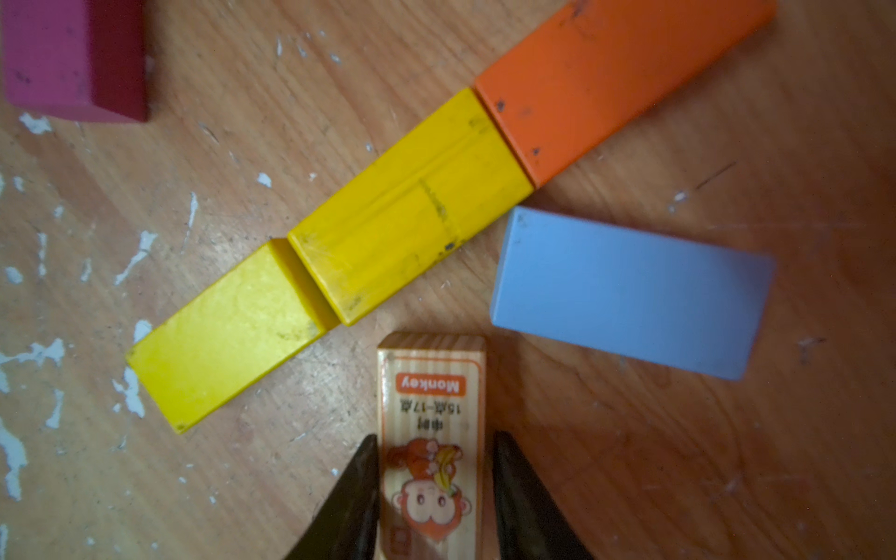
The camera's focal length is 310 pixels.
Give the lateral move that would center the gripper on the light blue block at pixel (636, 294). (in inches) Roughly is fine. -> Right 2 in.
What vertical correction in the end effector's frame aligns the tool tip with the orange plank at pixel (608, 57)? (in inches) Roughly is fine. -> Up 4 in.
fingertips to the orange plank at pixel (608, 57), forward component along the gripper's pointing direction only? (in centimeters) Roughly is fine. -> 2 cm.
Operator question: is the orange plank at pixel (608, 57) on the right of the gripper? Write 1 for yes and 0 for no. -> 1
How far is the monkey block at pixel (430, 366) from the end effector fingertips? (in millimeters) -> 31 mm.
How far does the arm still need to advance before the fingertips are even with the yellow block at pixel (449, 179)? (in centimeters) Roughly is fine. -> 2 cm.
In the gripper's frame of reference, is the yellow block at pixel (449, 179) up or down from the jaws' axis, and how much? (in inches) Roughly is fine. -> Up 3 in.
